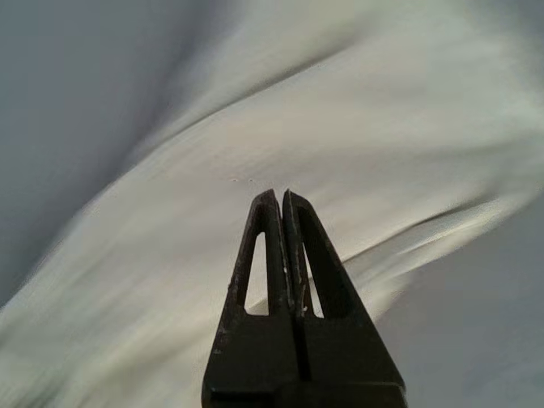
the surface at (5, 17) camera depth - 9.1 inches
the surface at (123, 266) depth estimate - 8.6 inches
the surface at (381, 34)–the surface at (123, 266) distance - 9.0 inches
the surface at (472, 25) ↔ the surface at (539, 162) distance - 4.4 inches
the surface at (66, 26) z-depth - 9.4 inches
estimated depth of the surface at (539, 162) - 11.0 inches
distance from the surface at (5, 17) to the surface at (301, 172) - 8.9 inches
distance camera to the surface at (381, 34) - 10.0 inches
